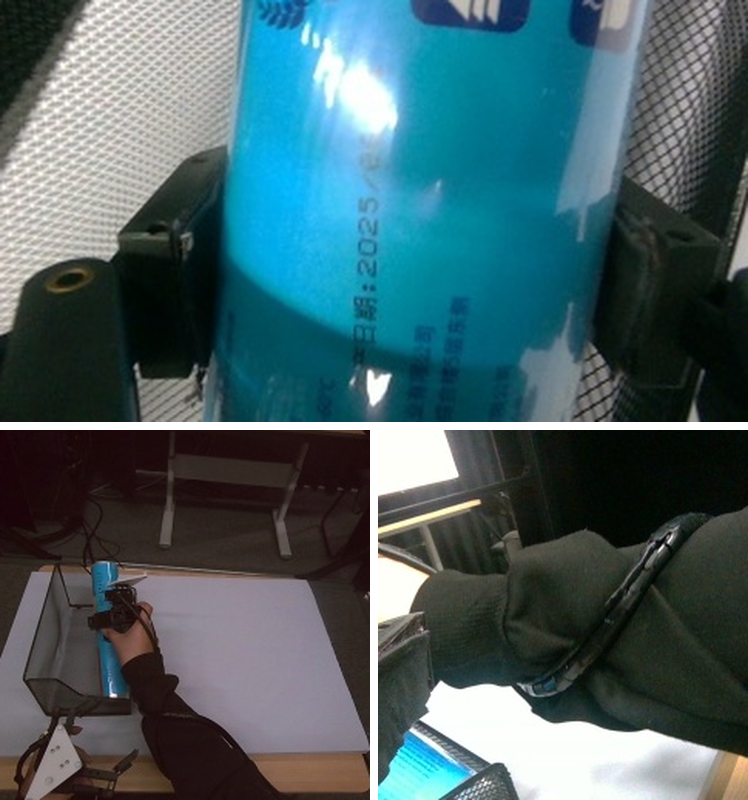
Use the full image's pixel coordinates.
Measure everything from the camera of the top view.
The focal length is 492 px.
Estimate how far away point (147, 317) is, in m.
0.072
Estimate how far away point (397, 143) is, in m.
0.061
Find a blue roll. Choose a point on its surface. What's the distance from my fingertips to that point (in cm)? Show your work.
Where the fingertips would meet: at (380, 188), depth ≈ 11.2 cm
Blue roll: at (429, 170), depth ≈ 6.1 cm
Forward = object depth − fingertip depth = 6.1 − 11.2 = -5.1 cm
Right of the fingertips ≈ 0.2 cm
Down from the fingertips ≈ -0.5 cm
Total distance = √(forward² + right² + down²) = √((-5.1)² + 0.2² + (-0.5)²) = 5.1 cm
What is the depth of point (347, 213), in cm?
6.3
